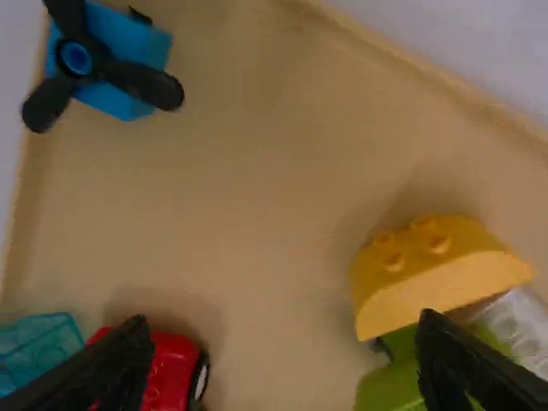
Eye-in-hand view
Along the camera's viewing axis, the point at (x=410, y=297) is 4.8 inches out.
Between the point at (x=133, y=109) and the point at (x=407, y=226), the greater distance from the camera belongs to the point at (x=407, y=226).
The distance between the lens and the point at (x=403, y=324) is 5.0 inches.
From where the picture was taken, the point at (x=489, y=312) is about 5.6 inches away.
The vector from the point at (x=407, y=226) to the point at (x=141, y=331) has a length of 4.3 inches.
